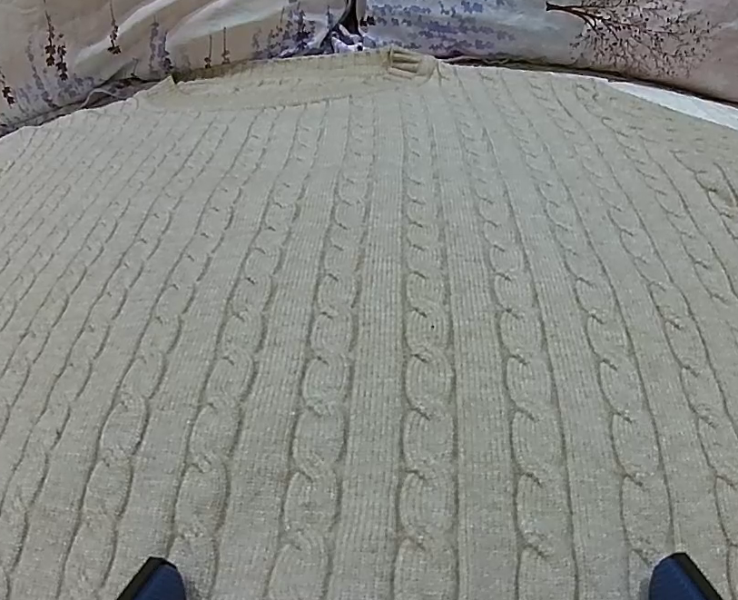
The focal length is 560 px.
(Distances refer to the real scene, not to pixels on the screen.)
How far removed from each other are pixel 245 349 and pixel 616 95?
0.30 meters

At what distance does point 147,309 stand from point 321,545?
0.339ft

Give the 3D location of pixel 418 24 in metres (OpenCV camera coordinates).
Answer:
(0.033, -0.222, 0.405)

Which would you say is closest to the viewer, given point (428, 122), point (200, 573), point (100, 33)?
point (200, 573)

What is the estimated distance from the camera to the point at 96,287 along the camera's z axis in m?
0.19

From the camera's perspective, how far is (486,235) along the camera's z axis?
19.3 centimetres

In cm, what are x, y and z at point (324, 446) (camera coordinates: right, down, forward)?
(-1.1, 3.4, 12.6)

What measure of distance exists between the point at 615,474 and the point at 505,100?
0.867ft

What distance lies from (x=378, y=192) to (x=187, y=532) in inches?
6.01

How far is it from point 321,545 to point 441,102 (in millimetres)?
276

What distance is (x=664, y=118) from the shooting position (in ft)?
0.98

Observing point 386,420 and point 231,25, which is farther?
point 231,25

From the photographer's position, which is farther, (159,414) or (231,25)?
(231,25)

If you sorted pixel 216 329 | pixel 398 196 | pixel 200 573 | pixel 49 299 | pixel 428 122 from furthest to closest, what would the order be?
pixel 428 122
pixel 398 196
pixel 49 299
pixel 216 329
pixel 200 573

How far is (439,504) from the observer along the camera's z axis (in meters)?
0.11

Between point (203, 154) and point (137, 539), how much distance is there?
216 millimetres

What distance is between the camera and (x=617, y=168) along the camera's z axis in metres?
0.24

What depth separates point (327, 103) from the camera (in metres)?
0.33

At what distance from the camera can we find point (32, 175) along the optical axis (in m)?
0.31

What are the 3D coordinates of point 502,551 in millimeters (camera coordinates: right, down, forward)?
(27, 50, 101)

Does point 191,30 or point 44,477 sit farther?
point 191,30

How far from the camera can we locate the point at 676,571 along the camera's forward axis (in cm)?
8.3

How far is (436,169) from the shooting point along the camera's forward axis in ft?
0.79
